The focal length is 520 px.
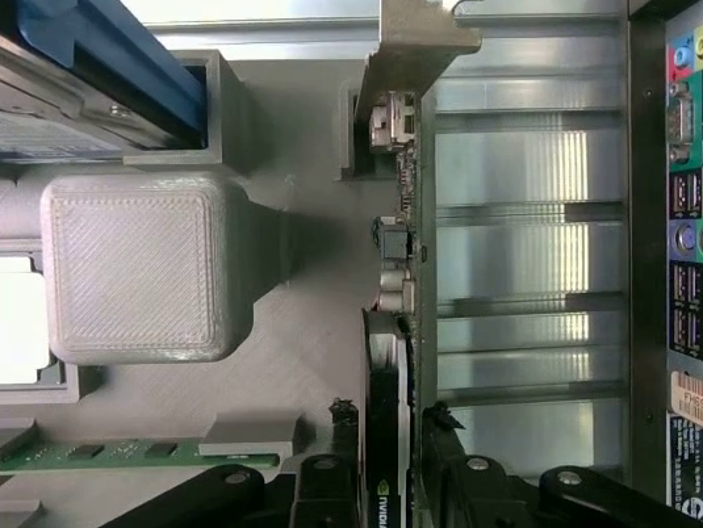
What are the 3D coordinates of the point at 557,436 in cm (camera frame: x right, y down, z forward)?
(9.3, 7.8, 22.8)

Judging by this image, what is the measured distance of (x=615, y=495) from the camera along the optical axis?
0.09 metres

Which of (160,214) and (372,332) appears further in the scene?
(372,332)

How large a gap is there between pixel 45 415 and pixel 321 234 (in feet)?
0.46

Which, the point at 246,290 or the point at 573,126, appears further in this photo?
the point at 573,126

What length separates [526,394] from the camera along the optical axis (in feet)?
0.75

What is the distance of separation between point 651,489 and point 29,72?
25.8cm

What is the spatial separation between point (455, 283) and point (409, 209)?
0.08m

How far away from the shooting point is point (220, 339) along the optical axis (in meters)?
0.08

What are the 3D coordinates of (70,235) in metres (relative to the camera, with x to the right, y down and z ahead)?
(-0.041, -0.004, 0.075)

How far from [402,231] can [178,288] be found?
82 millimetres

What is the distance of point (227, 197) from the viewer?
78 millimetres

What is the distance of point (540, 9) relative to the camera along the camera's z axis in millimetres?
216

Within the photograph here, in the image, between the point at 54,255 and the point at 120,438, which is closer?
the point at 54,255

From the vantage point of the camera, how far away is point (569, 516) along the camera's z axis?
9.3 centimetres

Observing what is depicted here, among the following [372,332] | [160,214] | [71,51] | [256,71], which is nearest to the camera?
[160,214]

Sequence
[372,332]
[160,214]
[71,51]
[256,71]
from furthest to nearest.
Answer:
[256,71]
[372,332]
[71,51]
[160,214]

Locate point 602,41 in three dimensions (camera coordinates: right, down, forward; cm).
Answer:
(10.8, -9.6, 21.8)

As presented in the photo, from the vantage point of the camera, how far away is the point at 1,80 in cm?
10.3

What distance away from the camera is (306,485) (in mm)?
96

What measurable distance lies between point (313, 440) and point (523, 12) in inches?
8.01

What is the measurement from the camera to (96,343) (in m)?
0.08
